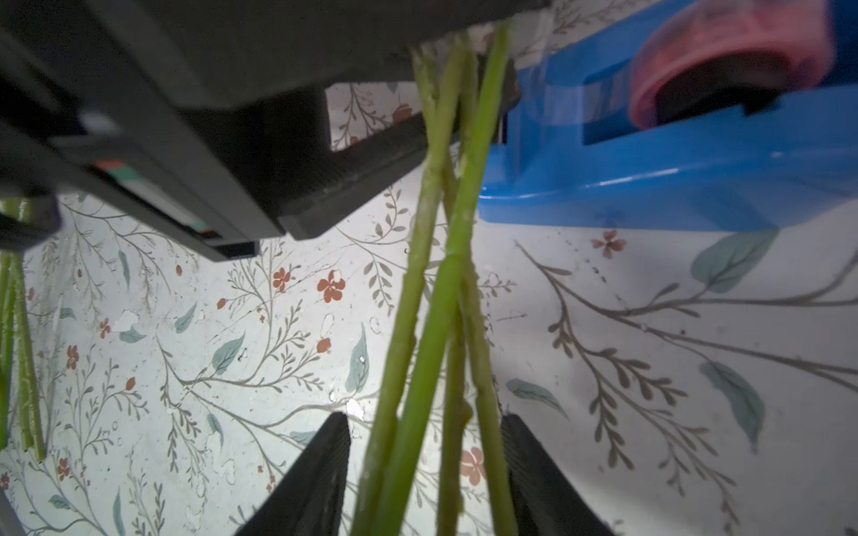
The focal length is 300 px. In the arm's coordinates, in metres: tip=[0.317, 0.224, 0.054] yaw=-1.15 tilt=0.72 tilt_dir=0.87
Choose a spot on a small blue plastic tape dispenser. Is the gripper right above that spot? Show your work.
Small blue plastic tape dispenser: pixel (743, 159)
Spot straight below the gripper: (459, 401)
Gap right in the picture: about 0.083 m
Gap up in the picture: about 0.069 m
Picture right, in the arm's axes = (cos(yaw), sin(yaw)) = (cos(-1.15), sin(-1.15)) = (0.408, -0.913)
Picture up, in the arm's axes = (-sin(yaw), cos(yaw)) = (0.913, 0.408)
Move = gap right * picture right + gap up * picture up = 0.083 * (0.408, -0.913) + 0.069 * (0.913, 0.408) = (0.097, -0.048) m
Target = tip + move = (0.317, 0.224) + (0.097, -0.048) = (0.414, 0.176) m
Length of the move = sqrt(0.097^2 + (-0.048)^2) = 0.108 m
Lined up (within 0.02 m)? 0.108 >= 0.02, so no
